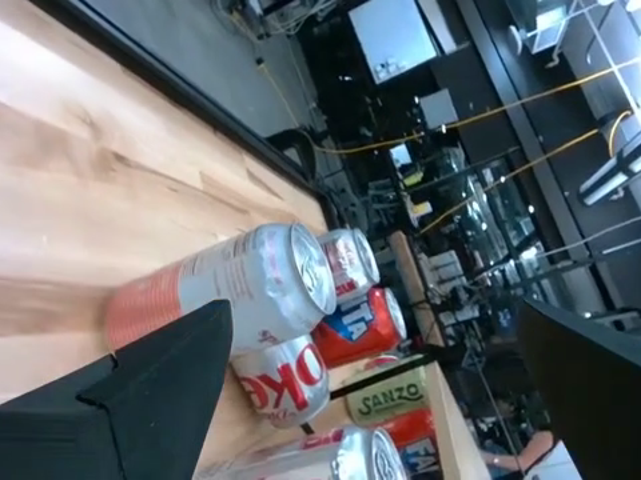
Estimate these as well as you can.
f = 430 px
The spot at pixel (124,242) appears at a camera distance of 29.0 centimetres.
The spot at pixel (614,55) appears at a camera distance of 321.2 centimetres.
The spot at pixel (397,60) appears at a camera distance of 342.0 centimetres.
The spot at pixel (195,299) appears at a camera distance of 22.5 centimetres.
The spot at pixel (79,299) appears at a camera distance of 24.0 centimetres.
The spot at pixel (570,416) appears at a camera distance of 8.4 centimetres.
